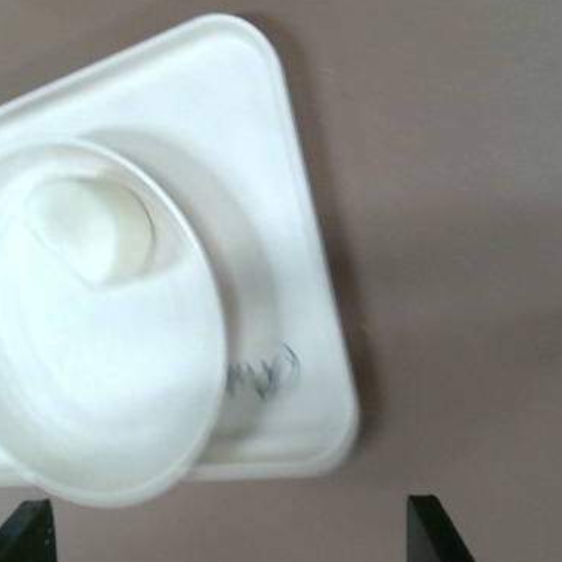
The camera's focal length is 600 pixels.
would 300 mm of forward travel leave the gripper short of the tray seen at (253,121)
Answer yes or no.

no

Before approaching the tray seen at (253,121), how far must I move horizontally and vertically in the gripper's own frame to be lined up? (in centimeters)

0.4 cm right / 12.6 cm up

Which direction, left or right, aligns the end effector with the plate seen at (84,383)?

left

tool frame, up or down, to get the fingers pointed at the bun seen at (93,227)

up

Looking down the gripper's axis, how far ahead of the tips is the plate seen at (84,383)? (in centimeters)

around 19.8 cm

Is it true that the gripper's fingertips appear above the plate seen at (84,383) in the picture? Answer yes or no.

no

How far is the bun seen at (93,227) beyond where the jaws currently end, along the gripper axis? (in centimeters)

around 15.2 cm

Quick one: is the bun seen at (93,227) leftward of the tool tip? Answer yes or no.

yes

